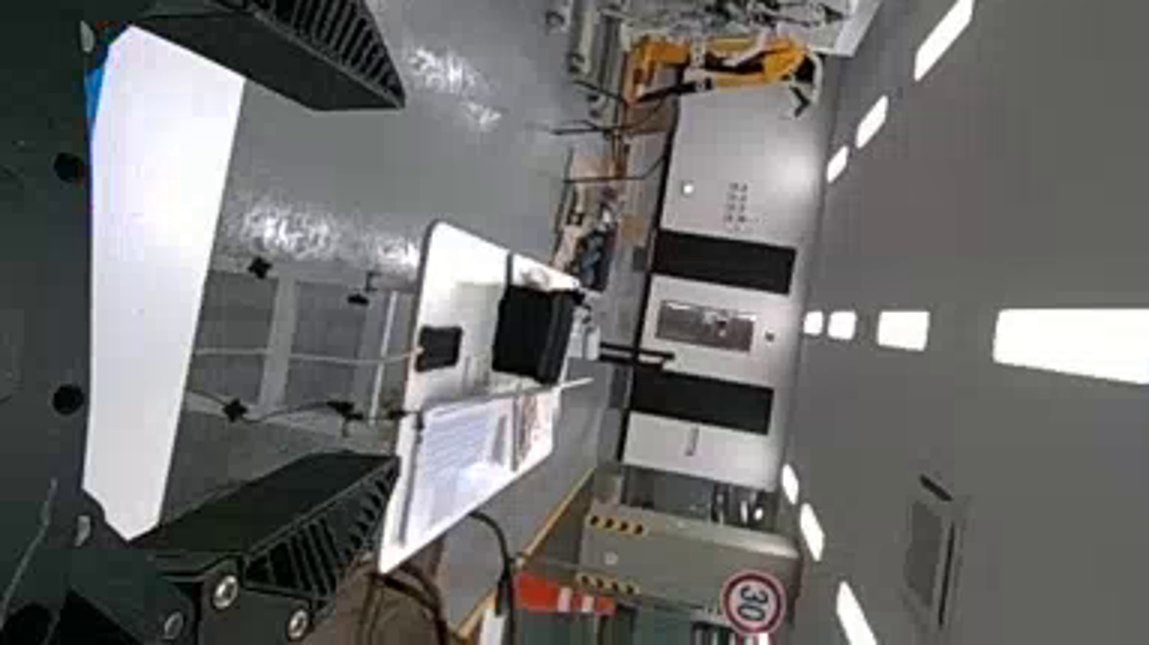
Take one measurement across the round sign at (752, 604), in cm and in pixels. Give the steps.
Physical size ≈ 41.7 cm
Endpoints: (724, 604), (784, 604)
Size in the image = 784 - 724 = 60 px
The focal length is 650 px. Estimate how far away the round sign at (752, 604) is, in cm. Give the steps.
Depth = focal length * physical size / size in the image = 650 * 41.7 / 60 = 451.8 cm
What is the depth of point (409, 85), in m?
2.296
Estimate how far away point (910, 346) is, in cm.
494.3
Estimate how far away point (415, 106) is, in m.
2.351
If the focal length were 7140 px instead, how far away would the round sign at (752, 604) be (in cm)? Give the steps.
Depth = focal length * physical size / size in the image = 7140 * 41.7 / 60 = 4962.3 cm
